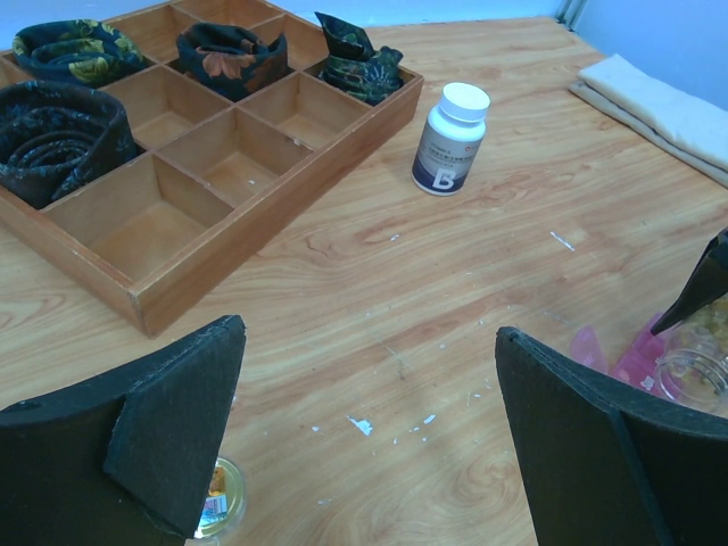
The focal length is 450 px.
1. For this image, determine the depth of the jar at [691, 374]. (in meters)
Close to 0.259 meters.
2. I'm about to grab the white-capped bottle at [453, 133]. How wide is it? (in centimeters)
About 4.9 centimeters across.
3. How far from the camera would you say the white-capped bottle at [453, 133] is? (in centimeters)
The white-capped bottle at [453, 133] sits about 35.8 centimeters away.
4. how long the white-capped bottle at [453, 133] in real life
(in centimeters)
Best guess, 9.5 centimeters.
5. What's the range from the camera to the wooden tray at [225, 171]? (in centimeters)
About 37.4 centimeters.
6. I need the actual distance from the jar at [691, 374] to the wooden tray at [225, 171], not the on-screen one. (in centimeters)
Just about 36.4 centimeters.
